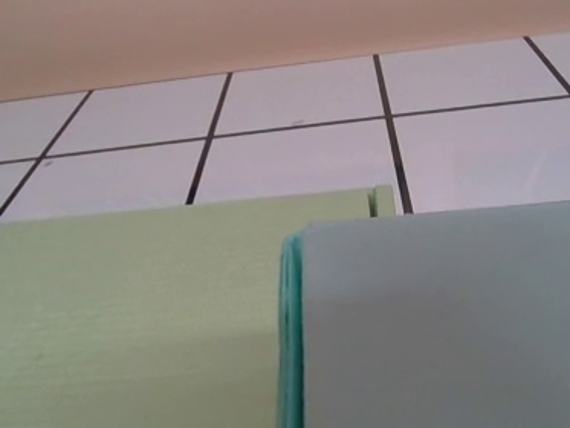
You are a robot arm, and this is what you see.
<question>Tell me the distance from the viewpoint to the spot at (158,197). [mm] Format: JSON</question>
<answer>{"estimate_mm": 297}</answer>
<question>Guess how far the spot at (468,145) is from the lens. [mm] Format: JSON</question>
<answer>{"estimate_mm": 293}</answer>
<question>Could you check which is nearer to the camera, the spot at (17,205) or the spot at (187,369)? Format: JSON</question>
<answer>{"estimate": "spot at (187,369)"}</answer>
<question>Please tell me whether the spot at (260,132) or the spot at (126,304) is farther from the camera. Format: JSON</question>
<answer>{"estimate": "spot at (260,132)"}</answer>
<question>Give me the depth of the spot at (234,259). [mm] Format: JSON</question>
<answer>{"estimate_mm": 178}</answer>
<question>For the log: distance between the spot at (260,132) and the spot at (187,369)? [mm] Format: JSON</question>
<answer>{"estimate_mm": 213}</answer>
